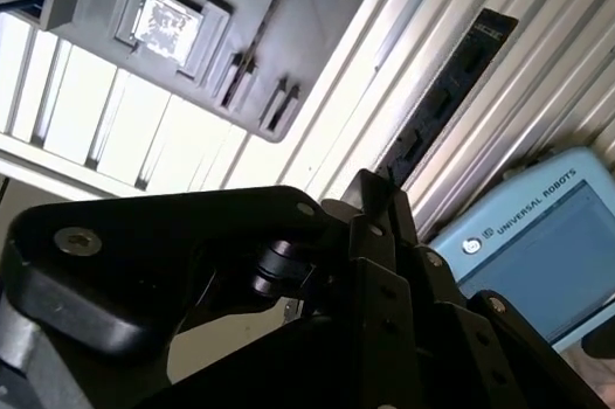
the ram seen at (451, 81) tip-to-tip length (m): 0.06
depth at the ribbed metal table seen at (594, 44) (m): 0.36
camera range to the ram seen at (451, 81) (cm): 14
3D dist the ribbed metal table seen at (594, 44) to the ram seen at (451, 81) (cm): 29
